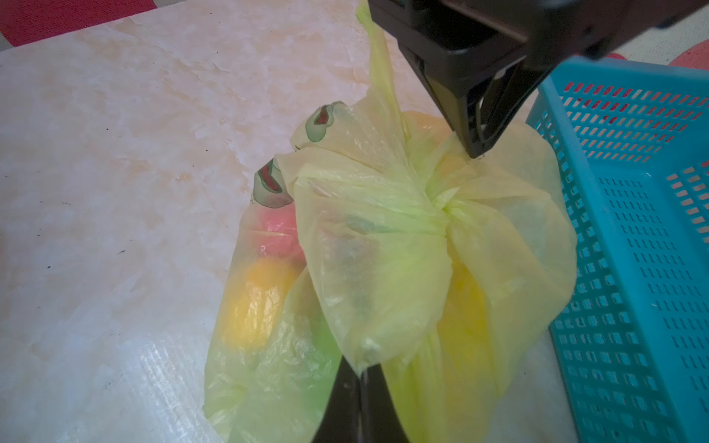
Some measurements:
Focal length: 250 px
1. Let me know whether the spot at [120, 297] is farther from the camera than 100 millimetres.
yes
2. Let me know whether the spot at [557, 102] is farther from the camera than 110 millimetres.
yes
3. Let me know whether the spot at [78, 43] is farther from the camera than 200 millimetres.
yes
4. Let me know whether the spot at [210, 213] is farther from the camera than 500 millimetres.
no
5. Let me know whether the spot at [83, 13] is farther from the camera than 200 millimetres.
yes
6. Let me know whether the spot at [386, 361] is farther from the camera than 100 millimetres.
no
